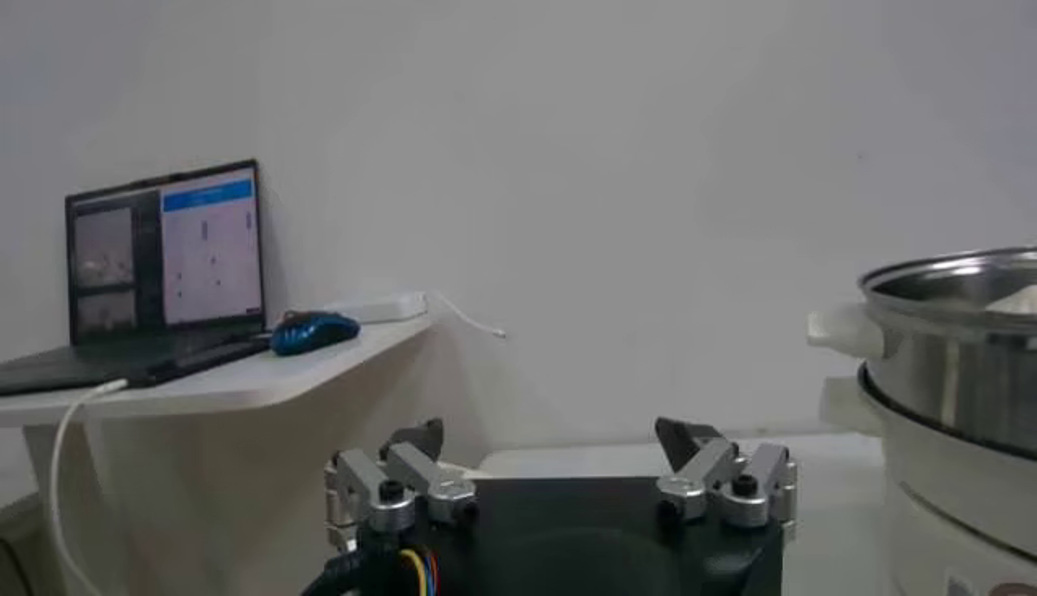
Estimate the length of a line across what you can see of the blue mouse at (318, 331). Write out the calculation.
Physical size ~ 8.4 cm
Endpoints: (271, 336), (358, 327)
Size in pixels = sqrt((358 - 271)**2 + (336 - 327)**2) = 87 px
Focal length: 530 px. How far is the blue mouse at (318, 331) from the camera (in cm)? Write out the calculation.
Distance = focal length * physical size / size in pixels = 530 * 8.4 / 87 = 51.2 cm
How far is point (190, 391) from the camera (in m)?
0.422
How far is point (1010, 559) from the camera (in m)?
0.277
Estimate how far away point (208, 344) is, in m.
0.609
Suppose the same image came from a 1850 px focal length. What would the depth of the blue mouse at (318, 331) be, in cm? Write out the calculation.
Distance = focal length * physical size / size in pixels = 1850 * 8.4 / 87 = 178.6 cm
